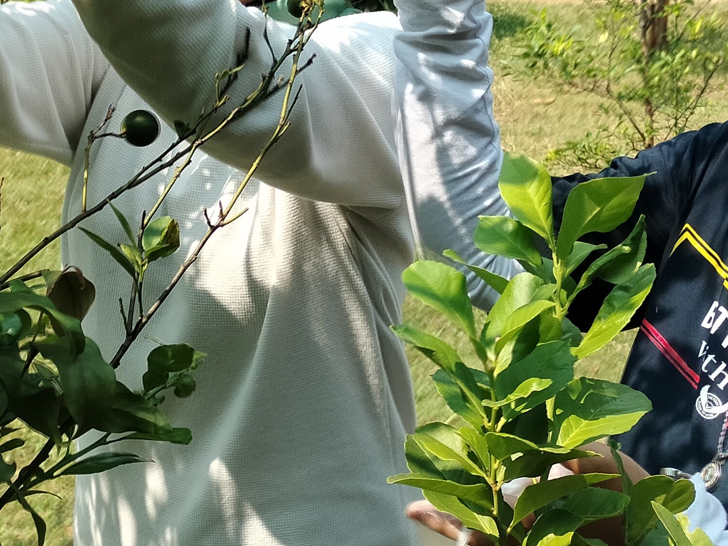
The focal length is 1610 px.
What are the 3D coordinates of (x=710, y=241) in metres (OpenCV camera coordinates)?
(0.37, -0.03, 1.73)

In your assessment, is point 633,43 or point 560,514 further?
point 633,43

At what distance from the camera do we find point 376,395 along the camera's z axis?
1.87m

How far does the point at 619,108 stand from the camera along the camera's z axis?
7059 millimetres

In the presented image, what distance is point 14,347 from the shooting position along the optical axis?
1.01 metres

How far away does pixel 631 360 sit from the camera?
1.77m

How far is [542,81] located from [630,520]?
8.57 metres

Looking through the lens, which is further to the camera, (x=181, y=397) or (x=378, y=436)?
(x=378, y=436)

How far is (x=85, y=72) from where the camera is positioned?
194 cm

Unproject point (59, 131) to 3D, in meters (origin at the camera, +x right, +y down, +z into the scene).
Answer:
(-0.37, -0.17, 1.94)

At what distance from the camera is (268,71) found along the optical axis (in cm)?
148

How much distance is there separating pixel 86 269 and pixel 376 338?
342 mm

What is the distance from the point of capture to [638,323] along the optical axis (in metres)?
1.75

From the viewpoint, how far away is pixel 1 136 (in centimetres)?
184

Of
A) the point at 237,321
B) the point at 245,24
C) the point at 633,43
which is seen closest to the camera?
the point at 245,24

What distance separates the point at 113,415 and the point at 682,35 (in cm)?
560

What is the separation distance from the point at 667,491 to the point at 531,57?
5260 mm

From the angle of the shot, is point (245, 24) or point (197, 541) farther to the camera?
point (197, 541)

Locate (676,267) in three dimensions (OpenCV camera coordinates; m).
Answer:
(0.34, -0.01, 1.74)

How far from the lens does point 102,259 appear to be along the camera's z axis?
5.97 feet

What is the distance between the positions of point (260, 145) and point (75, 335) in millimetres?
512

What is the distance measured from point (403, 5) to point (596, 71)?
4.73m

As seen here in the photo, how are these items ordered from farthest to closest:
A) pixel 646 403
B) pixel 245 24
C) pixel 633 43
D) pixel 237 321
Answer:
pixel 633 43
pixel 237 321
pixel 245 24
pixel 646 403
